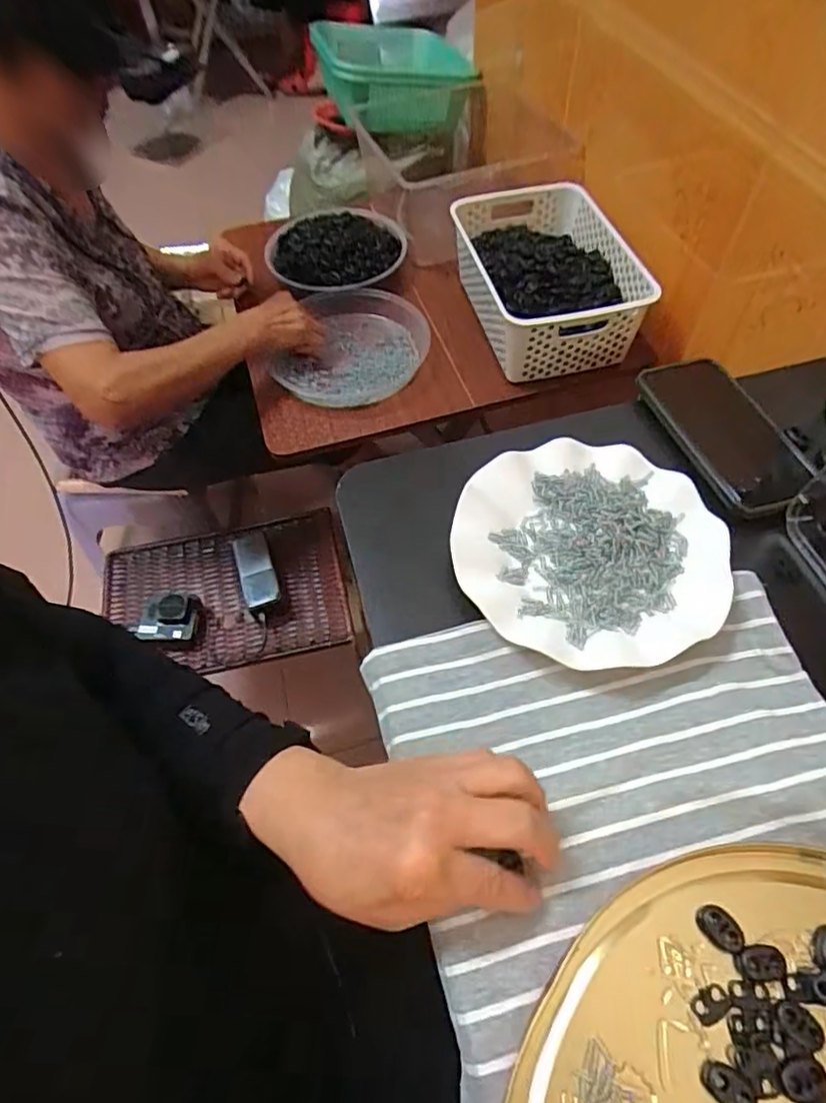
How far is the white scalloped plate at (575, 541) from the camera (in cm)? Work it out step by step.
Edge pixels: (449, 554), (730, 554)
Real size ≈ 19.7 cm
Size in the image = 730 - 449 = 281 px
Focal length ≈ 590 px
Depth = focal length · real size / size in the image = 590 · 19.7 / 281 = 41.4 cm
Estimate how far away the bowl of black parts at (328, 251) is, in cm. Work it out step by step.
Edge pixels: (265, 258), (407, 241)
Real size ≈ 23.4 cm
Size in the image = √((407 - 265)² + (258 - 241)²) = 143 px
Depth = focal length · real size / size in the image = 590 · 23.4 / 143 = 96.5 cm
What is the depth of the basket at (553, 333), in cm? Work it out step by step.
Edge pixels: (539, 185), (579, 373)
Real size ≈ 27.7 cm
Size in the image = √((579 - 539)² + (373 - 185)²) = 192 px
Depth = focal length · real size / size in the image = 590 · 27.7 / 192 = 85.1 cm
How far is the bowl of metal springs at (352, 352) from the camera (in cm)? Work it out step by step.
Edge pixels: (271, 358), (426, 357)
Real size ≈ 22.5 cm
Size in the image = √((426 - 271)² + (358 - 357)²) = 155 px
Depth = focal length · real size / size in the image = 590 · 22.5 / 155 = 85.6 cm
